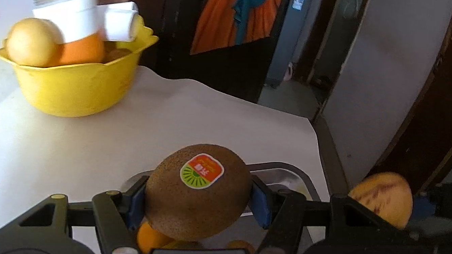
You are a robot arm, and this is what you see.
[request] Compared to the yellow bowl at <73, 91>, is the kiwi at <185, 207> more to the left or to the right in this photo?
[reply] Right
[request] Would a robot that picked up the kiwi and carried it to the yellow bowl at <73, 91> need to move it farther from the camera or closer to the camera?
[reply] Farther
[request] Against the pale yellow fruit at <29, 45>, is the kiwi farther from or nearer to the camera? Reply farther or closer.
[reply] Closer
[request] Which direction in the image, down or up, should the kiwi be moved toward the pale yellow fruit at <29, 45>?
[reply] Up
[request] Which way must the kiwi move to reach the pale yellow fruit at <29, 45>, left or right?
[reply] Left
